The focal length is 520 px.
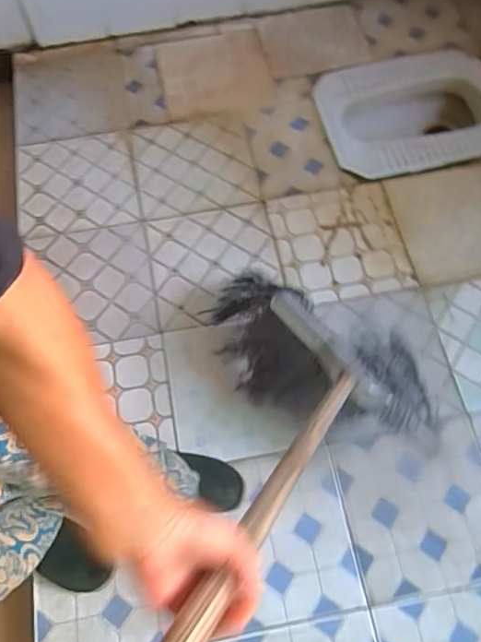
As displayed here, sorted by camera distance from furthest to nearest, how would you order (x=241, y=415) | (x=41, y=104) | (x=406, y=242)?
1. (x=41, y=104)
2. (x=406, y=242)
3. (x=241, y=415)

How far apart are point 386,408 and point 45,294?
2.289 feet

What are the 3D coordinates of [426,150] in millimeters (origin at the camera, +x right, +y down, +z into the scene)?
(486, -445, 1368)

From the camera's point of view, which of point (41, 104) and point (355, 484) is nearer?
point (355, 484)

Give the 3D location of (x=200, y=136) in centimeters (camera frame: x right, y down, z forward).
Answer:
(-10.8, -49.7, 140.3)

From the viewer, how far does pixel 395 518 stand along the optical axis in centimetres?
100.1

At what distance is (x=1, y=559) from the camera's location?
28.75 inches

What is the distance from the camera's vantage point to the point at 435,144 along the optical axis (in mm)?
1379

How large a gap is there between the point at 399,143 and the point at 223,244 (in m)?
0.55

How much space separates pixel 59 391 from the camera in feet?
1.04

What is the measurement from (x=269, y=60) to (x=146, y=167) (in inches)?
20.32

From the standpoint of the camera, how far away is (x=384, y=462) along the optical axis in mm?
1040

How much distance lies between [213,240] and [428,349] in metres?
0.55

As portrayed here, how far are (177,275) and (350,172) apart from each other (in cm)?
52.6

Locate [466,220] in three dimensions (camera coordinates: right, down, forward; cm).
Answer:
(54.5, -24.1, 126.2)

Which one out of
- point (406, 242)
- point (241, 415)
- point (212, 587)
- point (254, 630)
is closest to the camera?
point (212, 587)

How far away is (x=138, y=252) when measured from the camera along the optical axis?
1.25 metres

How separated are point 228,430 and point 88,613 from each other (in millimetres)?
419

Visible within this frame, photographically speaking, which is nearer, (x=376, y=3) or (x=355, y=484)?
(x=355, y=484)

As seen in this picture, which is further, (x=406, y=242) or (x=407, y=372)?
(x=406, y=242)

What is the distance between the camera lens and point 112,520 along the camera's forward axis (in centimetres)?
35.4

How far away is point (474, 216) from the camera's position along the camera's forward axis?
126.6 cm

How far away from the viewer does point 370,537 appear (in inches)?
39.11
